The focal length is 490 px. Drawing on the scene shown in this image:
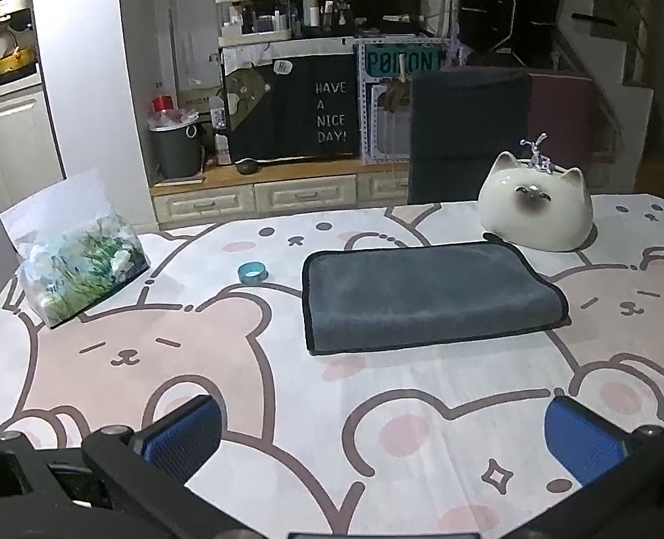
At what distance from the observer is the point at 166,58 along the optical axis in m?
2.32

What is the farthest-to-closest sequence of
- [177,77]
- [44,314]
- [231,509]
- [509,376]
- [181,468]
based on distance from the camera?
[177,77] → [44,314] → [509,376] → [231,509] → [181,468]

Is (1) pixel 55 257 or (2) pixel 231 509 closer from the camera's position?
(2) pixel 231 509

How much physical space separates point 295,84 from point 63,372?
1.92 m

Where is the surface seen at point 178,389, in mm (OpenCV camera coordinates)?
(-163, 124, 491)

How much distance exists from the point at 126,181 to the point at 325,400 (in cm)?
210.1

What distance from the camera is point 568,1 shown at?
6.152 ft

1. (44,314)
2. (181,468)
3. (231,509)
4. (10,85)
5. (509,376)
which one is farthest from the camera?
(10,85)

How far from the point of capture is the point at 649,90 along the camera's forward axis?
212.9 cm

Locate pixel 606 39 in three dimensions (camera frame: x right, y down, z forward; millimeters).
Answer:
(1336, -1175, 1984)

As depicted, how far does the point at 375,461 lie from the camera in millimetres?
406

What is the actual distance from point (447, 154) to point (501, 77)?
0.29 m

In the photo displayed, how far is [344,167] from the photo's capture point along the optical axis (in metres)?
2.33

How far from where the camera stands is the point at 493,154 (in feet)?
4.68

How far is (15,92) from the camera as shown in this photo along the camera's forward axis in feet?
6.29

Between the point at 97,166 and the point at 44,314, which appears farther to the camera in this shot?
the point at 97,166

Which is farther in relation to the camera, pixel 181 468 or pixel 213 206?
pixel 213 206

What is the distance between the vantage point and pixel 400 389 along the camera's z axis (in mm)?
476

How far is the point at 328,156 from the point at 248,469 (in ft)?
6.82

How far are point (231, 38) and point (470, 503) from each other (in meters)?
2.15

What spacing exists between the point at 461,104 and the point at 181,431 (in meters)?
1.37

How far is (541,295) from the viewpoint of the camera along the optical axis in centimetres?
53.6

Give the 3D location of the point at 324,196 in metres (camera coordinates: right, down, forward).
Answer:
(-0.038, -0.354, 2.365)
